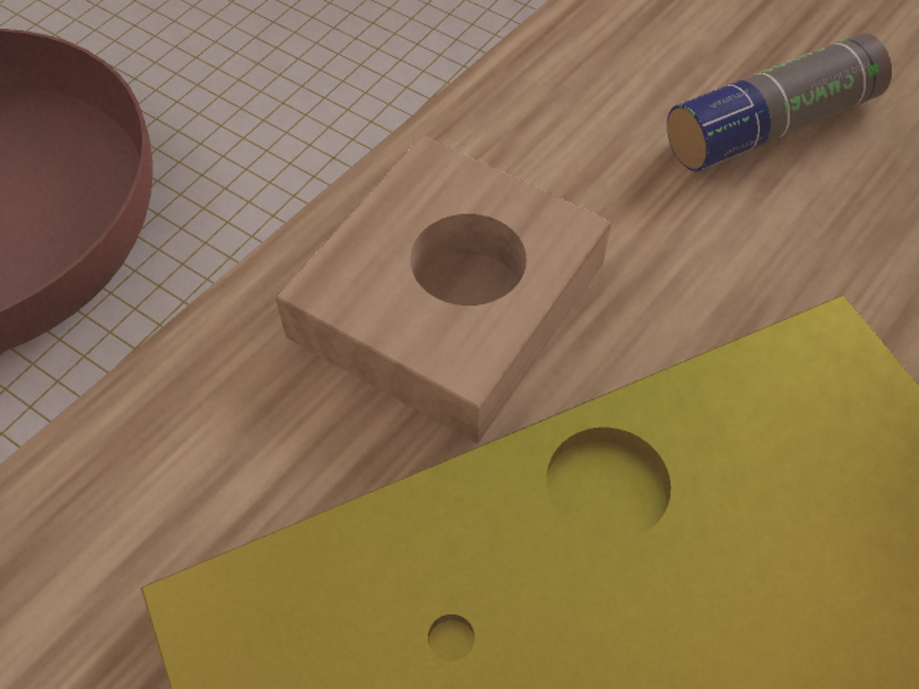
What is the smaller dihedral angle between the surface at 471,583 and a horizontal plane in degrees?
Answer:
0
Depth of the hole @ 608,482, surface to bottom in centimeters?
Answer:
0.6
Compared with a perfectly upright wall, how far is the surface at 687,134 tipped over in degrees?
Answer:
0
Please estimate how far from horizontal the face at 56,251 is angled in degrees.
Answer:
0
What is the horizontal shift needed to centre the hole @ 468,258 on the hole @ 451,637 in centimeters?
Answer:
9.8
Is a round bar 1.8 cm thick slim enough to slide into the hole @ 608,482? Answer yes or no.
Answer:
Yes
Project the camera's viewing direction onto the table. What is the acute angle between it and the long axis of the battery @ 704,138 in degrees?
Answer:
63
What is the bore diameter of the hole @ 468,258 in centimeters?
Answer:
3.1
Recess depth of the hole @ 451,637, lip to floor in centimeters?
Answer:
0.4
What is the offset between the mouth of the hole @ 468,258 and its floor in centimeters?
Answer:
1.7
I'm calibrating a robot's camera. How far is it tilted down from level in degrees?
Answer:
57
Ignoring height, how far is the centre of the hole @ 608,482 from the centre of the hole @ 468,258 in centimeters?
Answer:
6.9
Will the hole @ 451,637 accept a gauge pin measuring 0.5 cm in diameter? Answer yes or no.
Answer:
Yes
